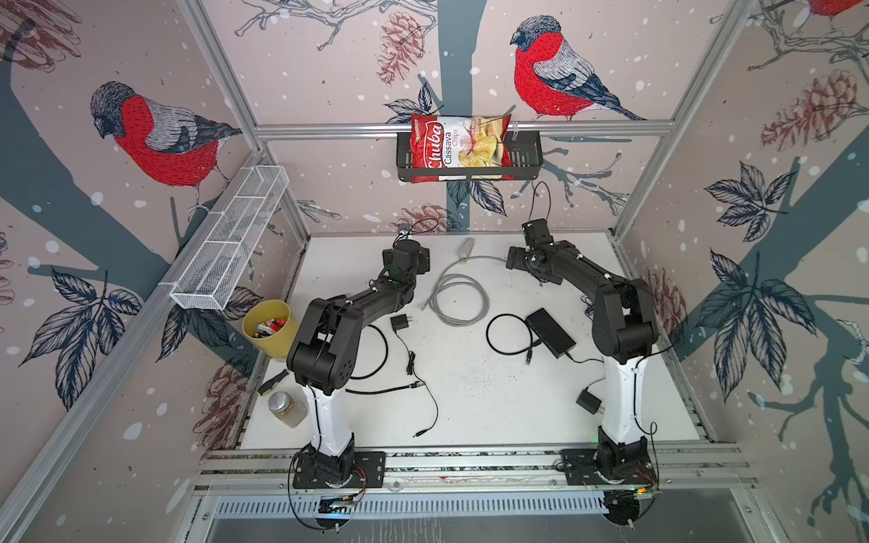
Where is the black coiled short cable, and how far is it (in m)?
(528, 351), 0.930 m
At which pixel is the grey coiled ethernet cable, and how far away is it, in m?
(441, 280), 1.083 m
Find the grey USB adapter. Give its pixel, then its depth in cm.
(466, 249), 114.9 cm
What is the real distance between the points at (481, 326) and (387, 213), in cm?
54.2
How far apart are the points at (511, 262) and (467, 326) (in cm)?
23.0
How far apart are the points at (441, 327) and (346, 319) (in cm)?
50.0
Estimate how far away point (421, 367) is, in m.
0.90
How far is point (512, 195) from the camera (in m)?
1.17
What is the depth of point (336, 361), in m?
0.51
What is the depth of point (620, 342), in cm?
57.1
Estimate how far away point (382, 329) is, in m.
0.98
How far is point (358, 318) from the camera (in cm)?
52.6
